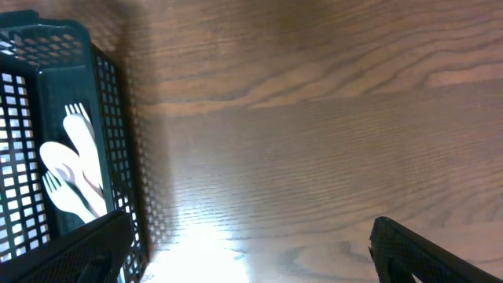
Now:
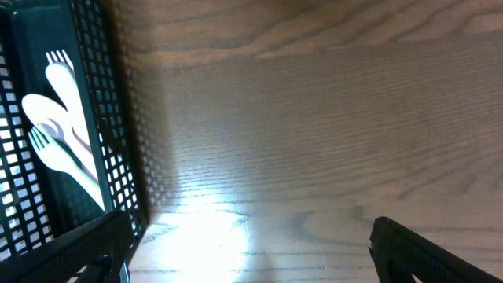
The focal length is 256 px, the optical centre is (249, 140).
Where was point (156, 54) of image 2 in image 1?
[161, 105]
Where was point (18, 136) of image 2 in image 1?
[33, 180]
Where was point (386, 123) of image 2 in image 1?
[365, 163]
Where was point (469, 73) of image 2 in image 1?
[433, 120]
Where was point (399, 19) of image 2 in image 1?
[370, 75]
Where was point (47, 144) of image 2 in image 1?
[59, 186]
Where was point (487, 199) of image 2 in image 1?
[463, 232]
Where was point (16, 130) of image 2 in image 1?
[32, 174]
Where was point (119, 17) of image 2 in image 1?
[130, 75]
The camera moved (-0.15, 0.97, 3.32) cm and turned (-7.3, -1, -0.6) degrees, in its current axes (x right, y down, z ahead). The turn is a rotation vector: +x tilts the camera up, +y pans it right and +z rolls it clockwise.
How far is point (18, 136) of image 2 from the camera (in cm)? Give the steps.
Same point in image 1: (33, 180)
Lens distortion: small
Without the rotation = (33, 180) rotated by (7.3, 1, 0.6) degrees = (43, 145)
Shift in x = 43 - 18 = 25 px
Pixels from centre = 43 - 249 = -206 px
Depth = (focal length × move right - pixels from centre × move ahead) / shift = (256 × (-0.15) - (-206) × 3.32) / 25 = (-38.4 - (-683.92)) / 25 = 645.52 / 25 = 25.8 cm
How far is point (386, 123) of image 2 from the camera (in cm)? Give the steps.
Same point in image 1: (365, 163)
Lens distortion: small
Without the rotation = (365, 163) rotated by (7.3, 1, 0.6) degrees = (370, 132)
Shift in x = 370 - 386 = -16 px
Pixels from centre = 370 - 249 = 121 px
Depth = (focal length × move right - pixels from centre × move ahead) / shift = (256 × (-0.15) - 121 × 3.32) / (-16) = (-38.4 - 401.72) / (-16) = -440.12 / (-16) = 27.5 cm
